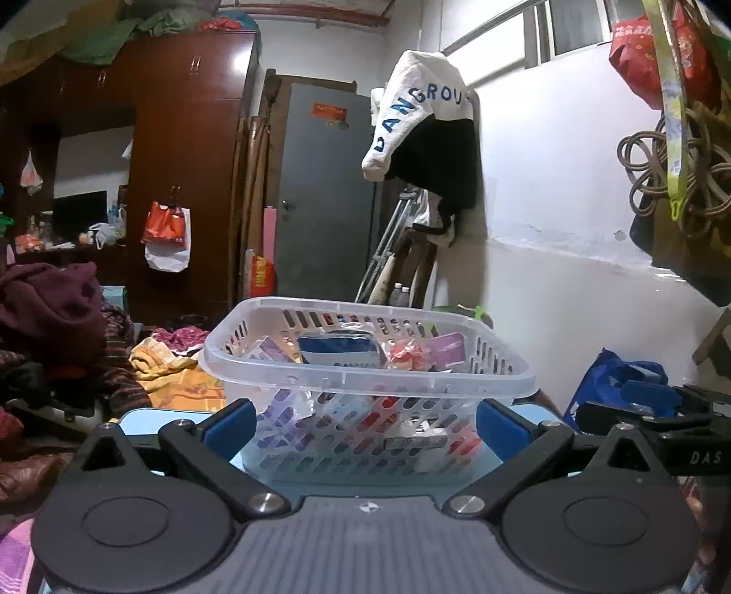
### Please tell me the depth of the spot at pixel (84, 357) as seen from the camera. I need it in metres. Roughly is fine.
The depth is 0.6 m.

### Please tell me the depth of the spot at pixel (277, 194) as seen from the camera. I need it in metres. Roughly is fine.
The depth is 2.5 m.

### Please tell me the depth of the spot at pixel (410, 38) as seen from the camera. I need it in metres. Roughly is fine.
The depth is 1.8 m.

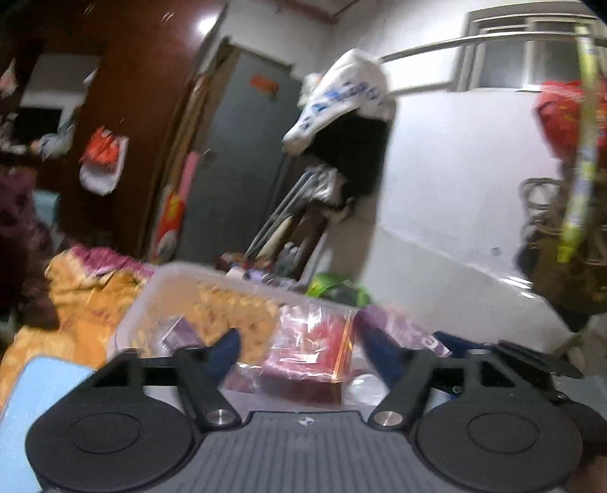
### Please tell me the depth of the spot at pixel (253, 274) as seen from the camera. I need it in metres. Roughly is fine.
The depth is 1.5 m.

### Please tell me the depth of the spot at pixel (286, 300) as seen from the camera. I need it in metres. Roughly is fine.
The depth is 0.3 m.

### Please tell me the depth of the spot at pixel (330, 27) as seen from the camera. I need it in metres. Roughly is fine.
The depth is 2.3 m.

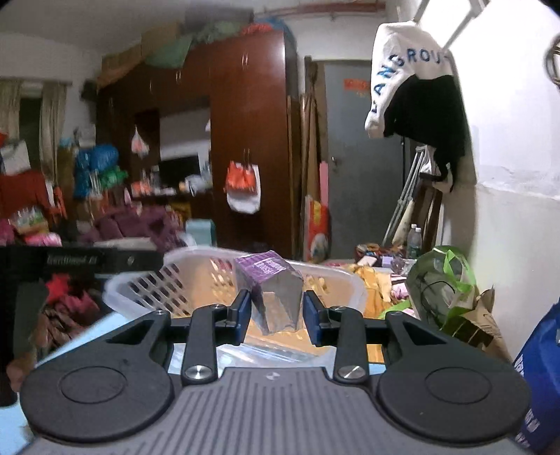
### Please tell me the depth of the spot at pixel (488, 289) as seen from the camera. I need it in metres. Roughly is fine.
The depth is 0.7 m.

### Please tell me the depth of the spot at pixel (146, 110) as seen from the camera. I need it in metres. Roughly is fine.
The depth is 2.6 m.

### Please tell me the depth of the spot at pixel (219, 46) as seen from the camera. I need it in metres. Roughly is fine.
The depth is 2.1 m.

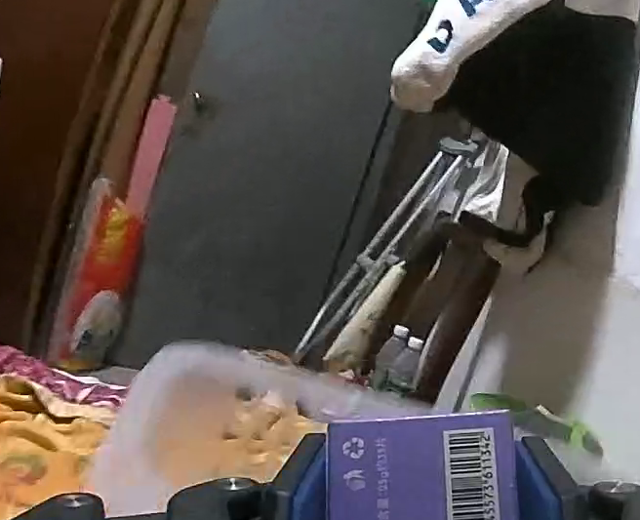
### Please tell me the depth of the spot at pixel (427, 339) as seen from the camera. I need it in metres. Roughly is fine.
The depth is 1.7 m.

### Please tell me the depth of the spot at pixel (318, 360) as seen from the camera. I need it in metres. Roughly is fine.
The depth is 2.0 m.

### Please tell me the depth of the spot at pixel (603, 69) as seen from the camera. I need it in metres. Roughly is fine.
The depth is 1.3 m.

